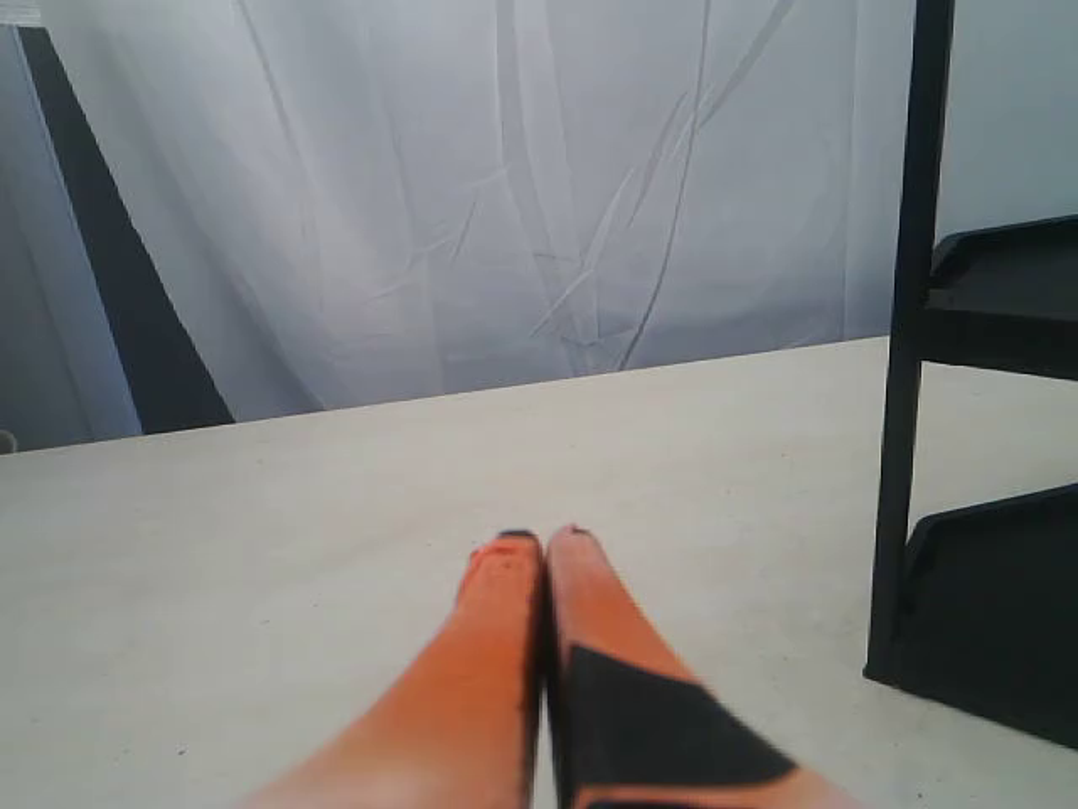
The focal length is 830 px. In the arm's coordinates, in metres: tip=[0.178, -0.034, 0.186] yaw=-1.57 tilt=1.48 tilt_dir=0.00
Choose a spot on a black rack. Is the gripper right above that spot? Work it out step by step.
Black rack: at (908, 336)
Spot straight below the gripper: below the image
Offset right in the image: about 0.138 m
Offset up in the image: about 0.197 m
Image right, in the arm's axes = (cos(yaw), sin(yaw)) = (cos(-1.57), sin(-1.57)) = (0.001, -1.000)
Image up, in the arm's axes = (-sin(yaw), cos(yaw)) = (1.000, 0.001)
Move = offset right * image right + offset up * image up = 0.138 * (0.001, -1.000) + 0.197 * (1.000, 0.001) = (0.197, -0.138) m
Target = tip + move = (0.178, -0.034) + (0.197, -0.138) = (0.375, -0.172) m
Distance to move = sqrt(0.197^2 + (-0.138)^2) = 0.241 m
Lined up (within 0.02 m)? 0.241 >= 0.02, so no
